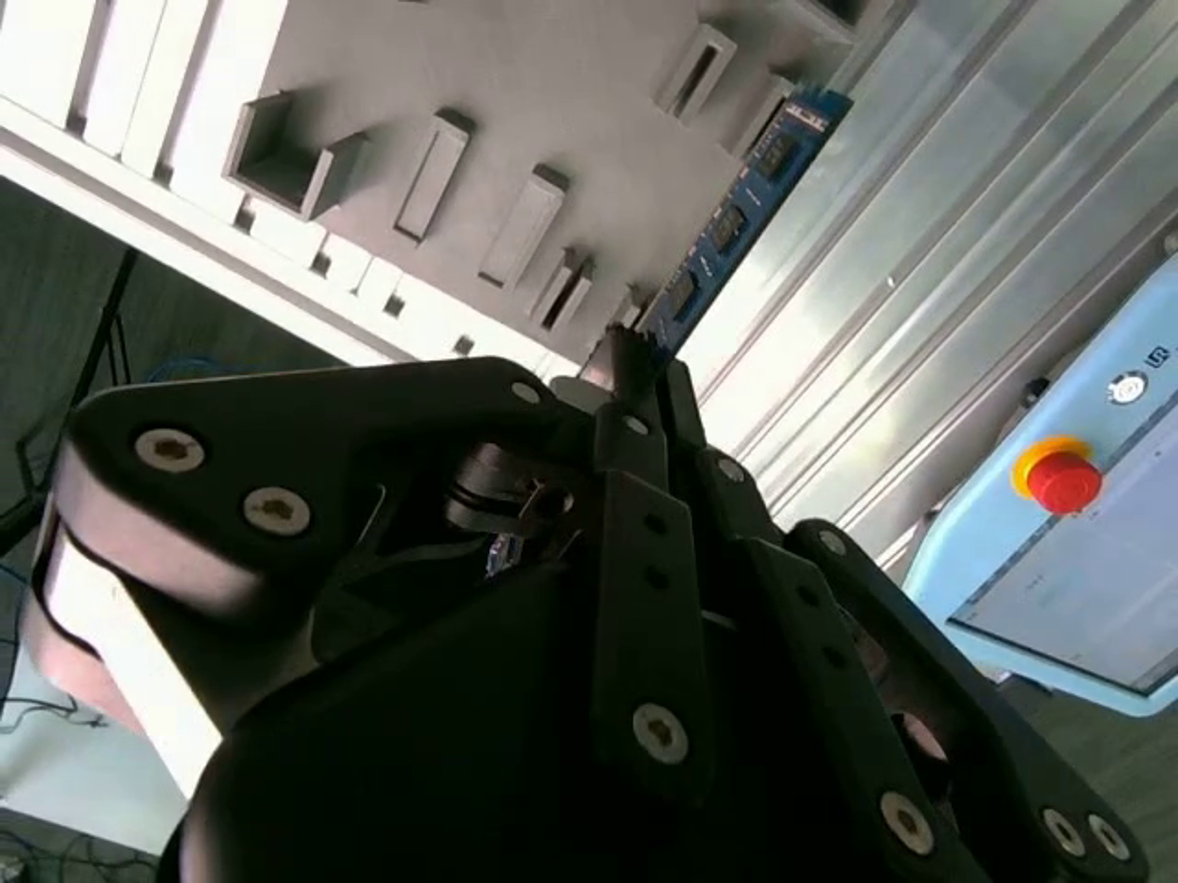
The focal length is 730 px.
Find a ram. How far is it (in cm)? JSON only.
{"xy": [746, 205], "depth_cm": 15.6}
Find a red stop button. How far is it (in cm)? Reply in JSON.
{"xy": [1062, 479], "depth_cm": 33.7}
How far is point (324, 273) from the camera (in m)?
0.361
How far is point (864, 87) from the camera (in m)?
0.310
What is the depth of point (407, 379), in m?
0.105
